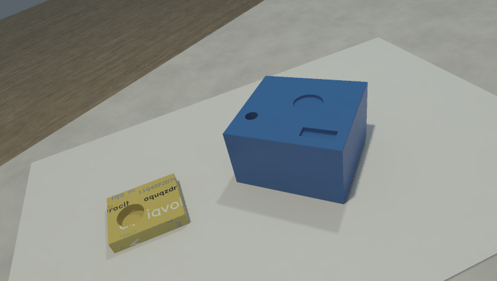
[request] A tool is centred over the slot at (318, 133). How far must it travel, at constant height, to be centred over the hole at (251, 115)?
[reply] 8.4 cm
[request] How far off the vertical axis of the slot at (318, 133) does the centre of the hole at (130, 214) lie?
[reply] 22.1 cm
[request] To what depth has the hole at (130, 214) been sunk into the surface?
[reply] 1.2 cm
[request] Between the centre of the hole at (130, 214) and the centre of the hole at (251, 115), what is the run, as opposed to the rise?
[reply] 16.7 cm
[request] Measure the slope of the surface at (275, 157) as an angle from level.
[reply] 90°
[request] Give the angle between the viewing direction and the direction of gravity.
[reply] 52°
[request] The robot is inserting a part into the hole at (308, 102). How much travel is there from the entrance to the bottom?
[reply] 0.4 cm
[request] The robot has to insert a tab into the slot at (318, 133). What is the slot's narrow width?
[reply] 1.5 cm
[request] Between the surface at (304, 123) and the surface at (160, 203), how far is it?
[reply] 18.7 cm
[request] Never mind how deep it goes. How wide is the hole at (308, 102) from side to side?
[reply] 3.4 cm
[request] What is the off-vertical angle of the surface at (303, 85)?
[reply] 90°
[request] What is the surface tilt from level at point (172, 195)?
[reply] 0°
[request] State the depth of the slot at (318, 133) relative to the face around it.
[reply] 0.5 cm
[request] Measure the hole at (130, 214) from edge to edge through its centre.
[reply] 3.2 cm
